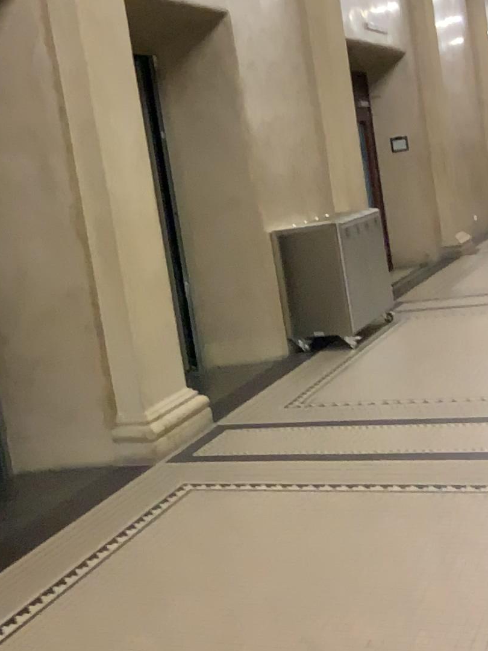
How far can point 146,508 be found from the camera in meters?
4.50

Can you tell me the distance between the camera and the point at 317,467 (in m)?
4.75

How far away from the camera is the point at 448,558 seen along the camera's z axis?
3499 millimetres

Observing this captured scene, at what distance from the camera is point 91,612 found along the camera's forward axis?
136 inches

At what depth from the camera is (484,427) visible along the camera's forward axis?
4.82 meters

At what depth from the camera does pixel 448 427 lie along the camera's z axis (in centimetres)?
492

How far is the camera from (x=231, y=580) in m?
3.58
